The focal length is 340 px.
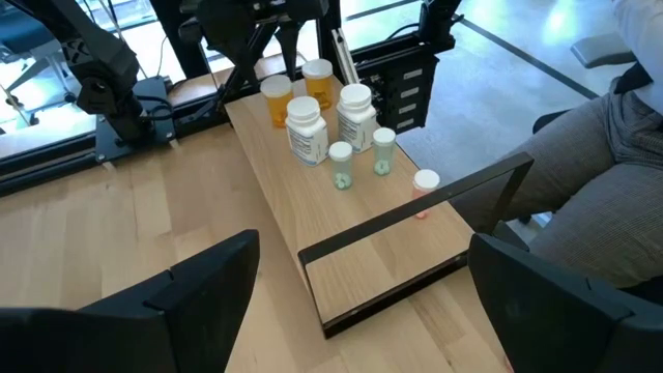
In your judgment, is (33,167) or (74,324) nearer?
(74,324)

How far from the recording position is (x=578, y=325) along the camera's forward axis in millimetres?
64

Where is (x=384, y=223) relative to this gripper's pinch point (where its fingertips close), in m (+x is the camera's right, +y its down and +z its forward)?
(0.025, 0.004, 0.127)

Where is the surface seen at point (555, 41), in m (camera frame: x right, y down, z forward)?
(1.464, -0.978, 2.192)

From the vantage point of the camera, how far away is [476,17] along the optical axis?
2.477 metres

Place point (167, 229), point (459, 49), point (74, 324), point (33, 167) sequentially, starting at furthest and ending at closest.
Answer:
point (459, 49) > point (33, 167) > point (167, 229) > point (74, 324)

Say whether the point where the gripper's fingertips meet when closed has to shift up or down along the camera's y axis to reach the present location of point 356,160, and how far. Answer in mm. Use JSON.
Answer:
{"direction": "up", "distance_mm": 60}

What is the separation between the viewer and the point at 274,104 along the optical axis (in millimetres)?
474

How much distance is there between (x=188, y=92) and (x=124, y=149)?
0.176 m

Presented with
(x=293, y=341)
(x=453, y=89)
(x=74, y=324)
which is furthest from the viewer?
(x=453, y=89)

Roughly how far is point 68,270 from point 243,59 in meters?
0.357

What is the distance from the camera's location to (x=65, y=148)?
1.870 ft

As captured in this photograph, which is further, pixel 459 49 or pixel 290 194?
pixel 459 49

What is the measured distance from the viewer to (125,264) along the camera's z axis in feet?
1.415

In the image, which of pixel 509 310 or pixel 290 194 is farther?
pixel 290 194

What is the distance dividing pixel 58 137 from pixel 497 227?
2.393 ft

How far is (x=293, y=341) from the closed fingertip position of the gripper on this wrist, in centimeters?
29.3

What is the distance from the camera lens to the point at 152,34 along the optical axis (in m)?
2.477

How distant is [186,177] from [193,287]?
500 millimetres

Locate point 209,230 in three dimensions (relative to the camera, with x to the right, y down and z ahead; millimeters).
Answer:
(-170, 55, 457)

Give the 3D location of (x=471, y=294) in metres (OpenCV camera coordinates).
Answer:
(0.156, 0.119, 0.379)

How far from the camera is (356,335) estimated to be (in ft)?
1.178

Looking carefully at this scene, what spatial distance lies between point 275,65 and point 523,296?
0.691 m

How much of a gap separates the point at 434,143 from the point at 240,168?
1.302 meters

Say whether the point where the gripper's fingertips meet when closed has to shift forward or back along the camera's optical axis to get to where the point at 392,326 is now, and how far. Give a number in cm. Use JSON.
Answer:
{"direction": "forward", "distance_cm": 25.3}

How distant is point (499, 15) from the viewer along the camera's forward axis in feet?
8.123

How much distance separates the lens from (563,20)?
2.364m
